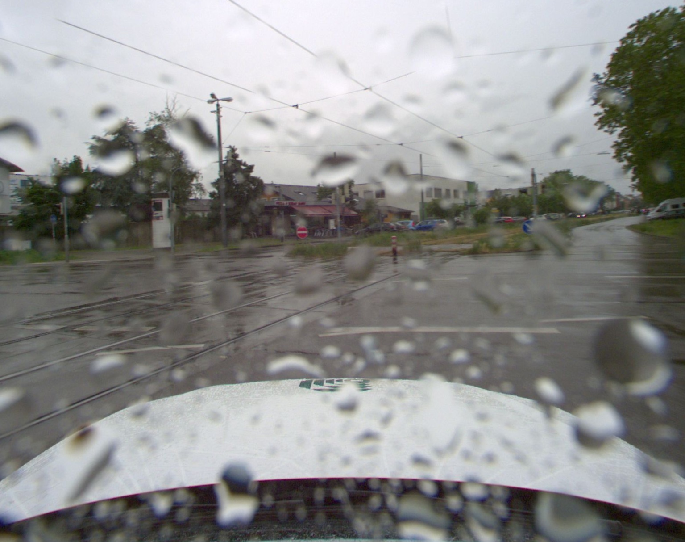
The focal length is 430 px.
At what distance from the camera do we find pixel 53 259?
2364 cm

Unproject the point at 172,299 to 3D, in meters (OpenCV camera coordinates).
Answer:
(-3.68, 0.58, 9.35)

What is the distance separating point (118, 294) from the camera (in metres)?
10.4

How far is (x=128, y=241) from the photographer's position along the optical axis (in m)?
39.5

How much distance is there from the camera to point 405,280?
10619mm

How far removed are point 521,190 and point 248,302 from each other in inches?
544

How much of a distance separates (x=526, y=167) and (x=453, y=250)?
177 inches

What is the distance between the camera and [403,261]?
1925cm

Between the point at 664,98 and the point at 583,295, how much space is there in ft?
90.5

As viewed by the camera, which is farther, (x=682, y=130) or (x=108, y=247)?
(x=108, y=247)

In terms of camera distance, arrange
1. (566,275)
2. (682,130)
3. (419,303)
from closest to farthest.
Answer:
(419,303), (566,275), (682,130)

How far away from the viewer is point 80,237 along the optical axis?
37.9 metres

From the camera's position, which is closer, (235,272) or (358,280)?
(358,280)

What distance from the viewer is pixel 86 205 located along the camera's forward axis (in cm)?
3503

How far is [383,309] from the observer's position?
7145 millimetres

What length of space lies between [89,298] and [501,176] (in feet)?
51.7

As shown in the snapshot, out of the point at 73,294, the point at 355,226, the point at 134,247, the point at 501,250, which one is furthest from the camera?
the point at 355,226

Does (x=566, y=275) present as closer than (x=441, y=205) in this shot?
Yes

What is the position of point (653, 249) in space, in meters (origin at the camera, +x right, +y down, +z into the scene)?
(11.21, -0.83, 16.05)

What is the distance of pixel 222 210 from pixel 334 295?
102 feet

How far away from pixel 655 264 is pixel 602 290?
15.6 feet

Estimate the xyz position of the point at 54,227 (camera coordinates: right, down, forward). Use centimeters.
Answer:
(-2474, -367, 3609)

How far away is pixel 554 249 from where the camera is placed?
57.9ft
